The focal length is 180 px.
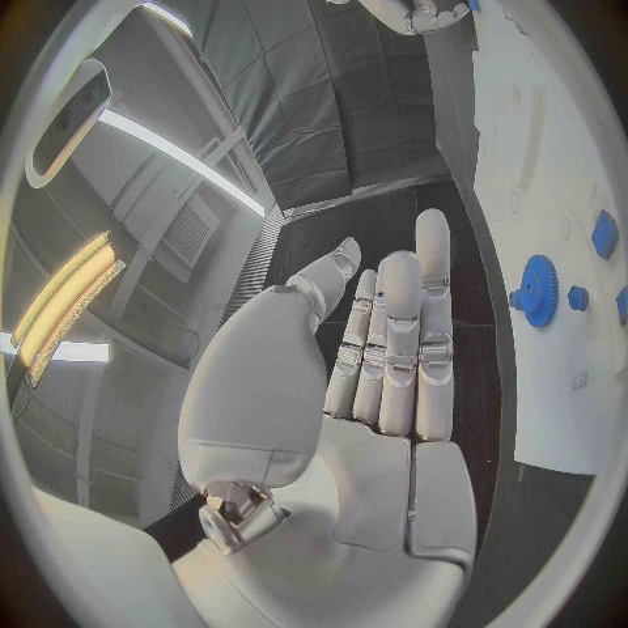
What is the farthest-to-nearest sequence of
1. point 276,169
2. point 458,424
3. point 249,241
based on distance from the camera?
point 249,241 → point 276,169 → point 458,424

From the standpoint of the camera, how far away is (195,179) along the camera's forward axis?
1.258 m

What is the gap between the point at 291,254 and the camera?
1055 millimetres

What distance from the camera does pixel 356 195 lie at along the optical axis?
0.960 metres

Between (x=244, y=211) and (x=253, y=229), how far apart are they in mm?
284

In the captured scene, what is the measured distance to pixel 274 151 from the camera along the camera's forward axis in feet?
2.828

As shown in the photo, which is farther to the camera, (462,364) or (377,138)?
(377,138)

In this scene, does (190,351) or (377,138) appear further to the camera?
(190,351)

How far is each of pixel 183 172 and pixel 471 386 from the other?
2.331 meters

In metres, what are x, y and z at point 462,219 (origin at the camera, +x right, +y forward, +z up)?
(0.701, 0.631, 0.366)

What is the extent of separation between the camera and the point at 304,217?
1126 millimetres

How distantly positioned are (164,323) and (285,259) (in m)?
1.119

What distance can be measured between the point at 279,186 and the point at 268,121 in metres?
0.339

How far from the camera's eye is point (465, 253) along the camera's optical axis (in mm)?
598

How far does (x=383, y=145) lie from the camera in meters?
0.729

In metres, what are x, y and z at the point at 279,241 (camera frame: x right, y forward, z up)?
(-0.259, 1.181, 0.409)

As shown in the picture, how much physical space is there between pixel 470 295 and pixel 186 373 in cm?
192.9

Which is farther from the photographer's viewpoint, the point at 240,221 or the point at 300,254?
the point at 240,221

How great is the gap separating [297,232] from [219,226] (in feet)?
3.185

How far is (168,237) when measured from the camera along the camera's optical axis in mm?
1139

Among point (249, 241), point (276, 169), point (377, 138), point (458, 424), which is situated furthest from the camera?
point (249, 241)

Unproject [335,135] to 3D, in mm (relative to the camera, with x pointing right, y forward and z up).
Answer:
(99, 736, 740)

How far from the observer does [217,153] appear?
161.9 cm
